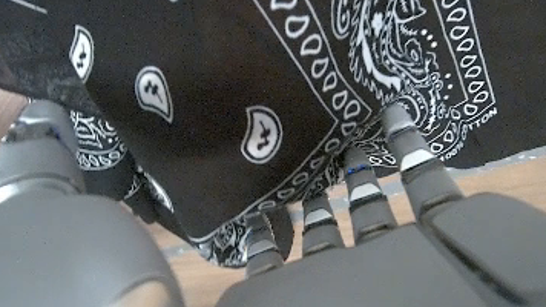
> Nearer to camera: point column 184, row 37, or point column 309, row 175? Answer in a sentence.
Of point column 184, row 37 and point column 309, row 175, the camera is closer to point column 184, row 37.
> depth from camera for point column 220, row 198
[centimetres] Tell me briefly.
The depth of point column 220, row 198 is 14.8 cm.
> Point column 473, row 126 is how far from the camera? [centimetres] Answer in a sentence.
The camera is separated from point column 473, row 126 by 22.6 cm.
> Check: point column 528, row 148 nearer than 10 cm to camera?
no
